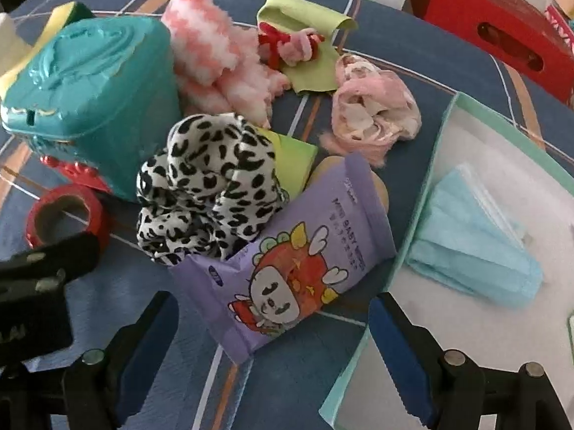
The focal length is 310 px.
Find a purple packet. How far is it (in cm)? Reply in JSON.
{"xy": [330, 235], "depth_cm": 12.8}
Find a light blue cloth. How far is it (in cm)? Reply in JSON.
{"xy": [468, 247], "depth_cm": 14.0}
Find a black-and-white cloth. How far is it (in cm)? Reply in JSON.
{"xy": [208, 193], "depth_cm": 11.1}
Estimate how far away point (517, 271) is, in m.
0.13
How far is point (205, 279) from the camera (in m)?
0.12
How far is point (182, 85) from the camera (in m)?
0.17
